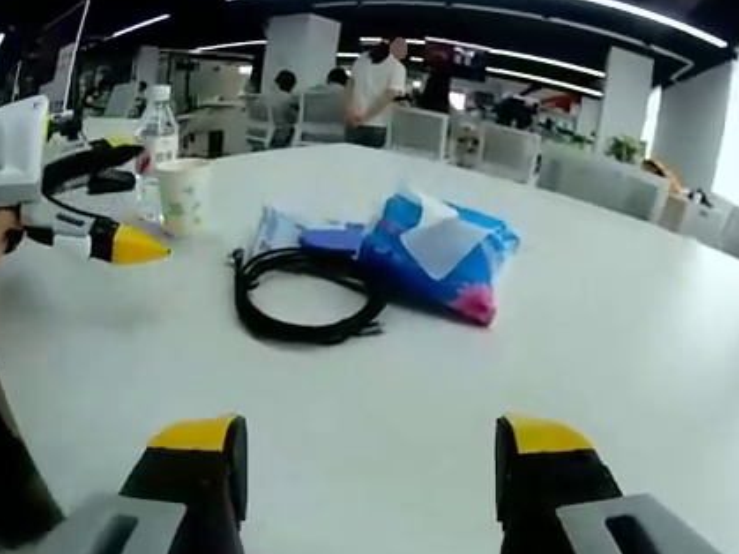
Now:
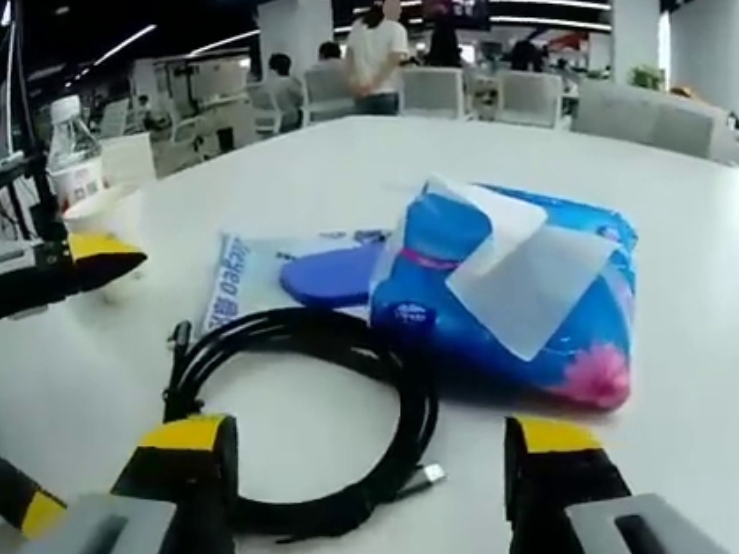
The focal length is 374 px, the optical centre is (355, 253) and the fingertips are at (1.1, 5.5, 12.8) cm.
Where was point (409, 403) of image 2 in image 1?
[372, 301]
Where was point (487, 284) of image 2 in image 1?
[419, 240]
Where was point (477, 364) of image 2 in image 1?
[410, 279]
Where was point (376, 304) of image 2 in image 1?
[363, 244]
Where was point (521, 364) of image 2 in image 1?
[433, 283]
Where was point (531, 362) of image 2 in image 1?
[439, 282]
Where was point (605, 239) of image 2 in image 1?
[489, 230]
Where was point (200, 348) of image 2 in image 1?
[254, 261]
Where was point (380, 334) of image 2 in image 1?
[362, 262]
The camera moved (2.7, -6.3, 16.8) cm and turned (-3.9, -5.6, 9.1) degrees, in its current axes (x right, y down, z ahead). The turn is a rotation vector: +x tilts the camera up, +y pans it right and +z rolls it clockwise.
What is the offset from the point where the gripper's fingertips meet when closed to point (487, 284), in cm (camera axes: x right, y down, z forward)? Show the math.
Match in image 1: (419, 240)
Lens distortion: small
With the camera's turn undone = (419, 240) rotated by (3.9, 5.6, -9.1) degrees = (453, 201)
Parallax in y = 201 - 284 = -83 px
Pixels from centre = 201 - 253 = -52 px
Depth = (focal length * move down - pixels from centre * move ahead) / parallax = (374 * (-6.3) - (-52) * 16.8) / (-83) = (-2356.2 - (-873.6)) / (-83) = -1482.6 / (-83) = 17.9 cm
Right of the camera ~ 6.6 cm
Down from the camera ~ 1.6 cm
Offset = (right, down, depth) - fingertips = (6.6, 1.6, 17.9) - (1.1, 5.5, 12.8) = (5.5, -3.9, 5.1) cm
Between the fingers? no
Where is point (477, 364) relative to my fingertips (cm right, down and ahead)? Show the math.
Match in image 1: (410, 279)
Lens distortion: small
With the camera's turn undone = (410, 279) rotated by (3.9, 5.6, -9.1) degrees = (449, 242)
Parallax in y = 242 - 364 = -122 px
Pixels from centre = 242 - 253 = -11 px
Depth = (focal length * move down - pixels from centre * move ahead) / parallax = (374 * (-6.3) - (-11) * 16.8) / (-122) = (-2356.2 - (-184.8)) / (-122) = -2171.4 / (-122) = 17.8 cm
Right of the camera ~ 6.2 cm
Down from the camera ~ 5.7 cm
Offset = (right, down, depth) - fingertips = (6.2, 5.7, 17.8) - (1.1, 5.5, 12.8) = (5.1, 0.2, 5.0) cm
Between the fingers? no
